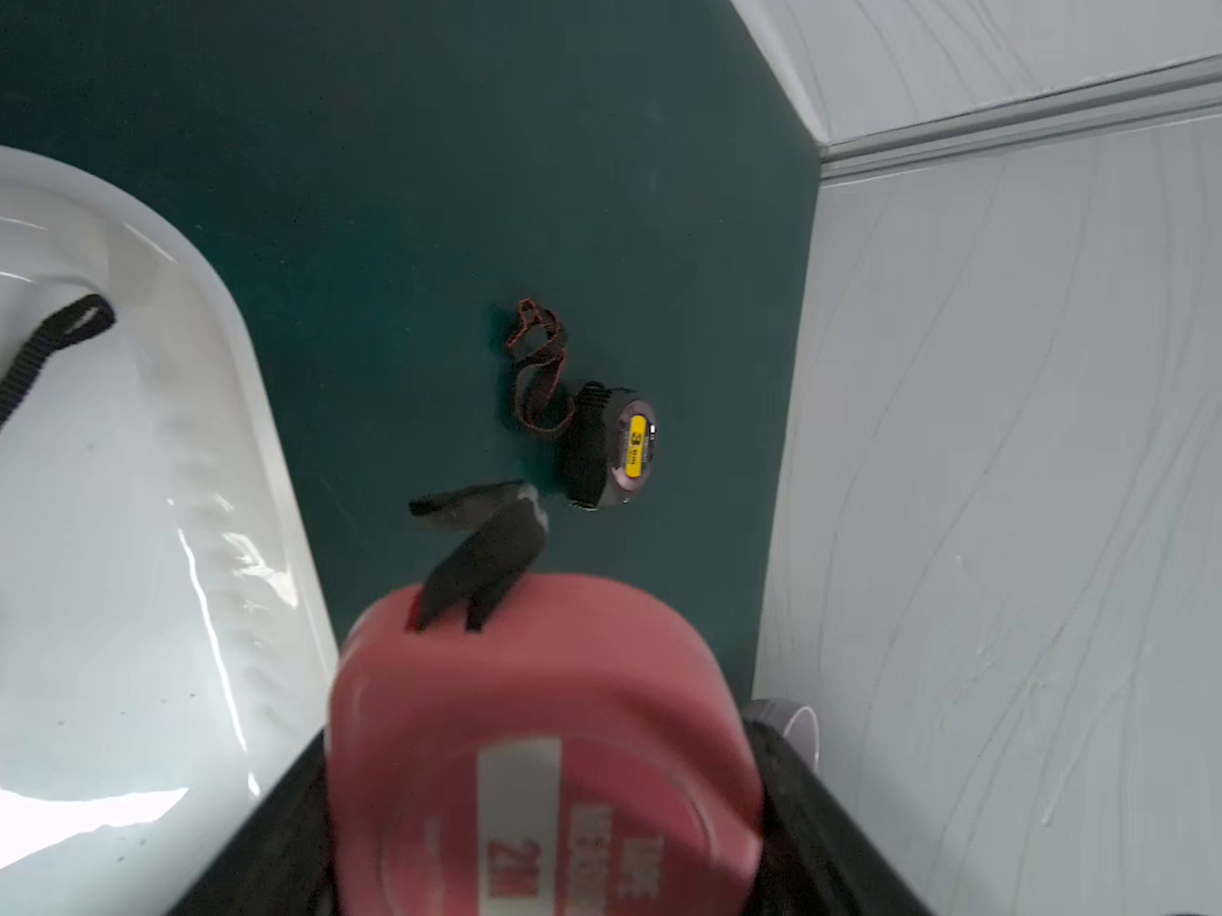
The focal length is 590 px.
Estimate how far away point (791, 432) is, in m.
0.618
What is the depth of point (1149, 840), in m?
0.440
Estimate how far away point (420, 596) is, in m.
0.075
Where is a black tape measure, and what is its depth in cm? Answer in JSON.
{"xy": [601, 424], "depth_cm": 32.3}
